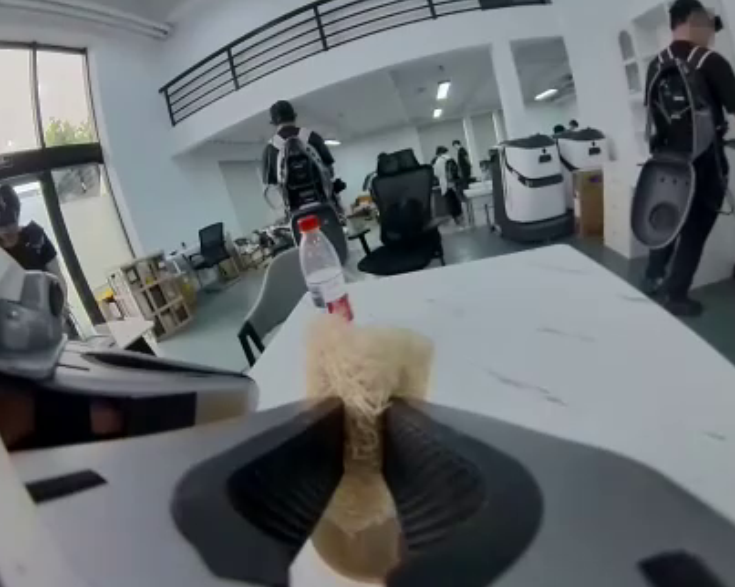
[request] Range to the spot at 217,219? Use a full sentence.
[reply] The spot at 217,219 sits 465.0 cm from the camera.
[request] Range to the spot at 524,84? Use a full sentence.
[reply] The spot at 524,84 sits 434.2 cm from the camera.
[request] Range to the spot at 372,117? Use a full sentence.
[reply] The spot at 372,117 sits 497.2 cm from the camera.
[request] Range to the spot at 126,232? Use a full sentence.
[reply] The spot at 126,232 sits 323.2 cm from the camera.
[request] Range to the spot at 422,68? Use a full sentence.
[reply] The spot at 422,68 sits 296.1 cm from the camera.
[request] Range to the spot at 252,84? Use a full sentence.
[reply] The spot at 252,84 sits 296.8 cm from the camera.
